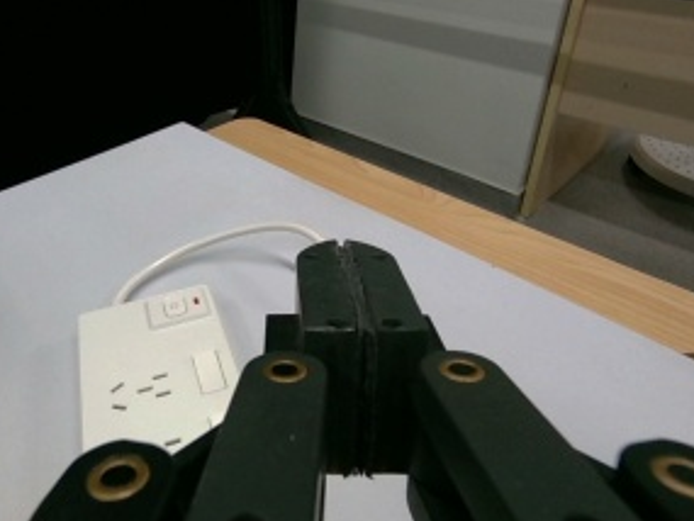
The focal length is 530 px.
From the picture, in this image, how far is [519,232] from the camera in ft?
1.566

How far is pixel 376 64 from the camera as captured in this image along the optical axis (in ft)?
5.292

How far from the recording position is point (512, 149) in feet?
4.868

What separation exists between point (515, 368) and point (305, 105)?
1.668 m

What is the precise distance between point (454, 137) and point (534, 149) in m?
0.228

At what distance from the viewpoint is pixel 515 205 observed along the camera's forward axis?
61.26 inches

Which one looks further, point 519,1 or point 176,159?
point 519,1

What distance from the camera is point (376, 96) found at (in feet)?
5.458

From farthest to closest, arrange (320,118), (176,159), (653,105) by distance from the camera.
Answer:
(320,118), (653,105), (176,159)

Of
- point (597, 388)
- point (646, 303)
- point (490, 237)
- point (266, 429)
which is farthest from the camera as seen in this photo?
point (490, 237)

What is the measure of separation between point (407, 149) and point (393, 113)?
122 mm

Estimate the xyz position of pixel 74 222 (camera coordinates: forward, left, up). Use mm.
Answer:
(442, 239, 33)

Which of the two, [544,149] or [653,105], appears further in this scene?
[544,149]

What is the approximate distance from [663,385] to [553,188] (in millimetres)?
1424

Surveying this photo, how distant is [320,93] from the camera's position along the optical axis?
1.794 m

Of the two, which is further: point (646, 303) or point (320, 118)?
point (320, 118)

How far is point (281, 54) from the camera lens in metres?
1.489

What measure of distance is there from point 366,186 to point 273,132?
0.170m

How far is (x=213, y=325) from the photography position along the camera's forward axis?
1.034ft

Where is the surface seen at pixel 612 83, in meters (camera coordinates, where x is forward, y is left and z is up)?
(1.293, -0.617, 0.415)

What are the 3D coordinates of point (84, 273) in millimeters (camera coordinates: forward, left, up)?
(389, 202, -10)

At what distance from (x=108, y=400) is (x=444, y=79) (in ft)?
4.661

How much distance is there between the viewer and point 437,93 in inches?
60.53
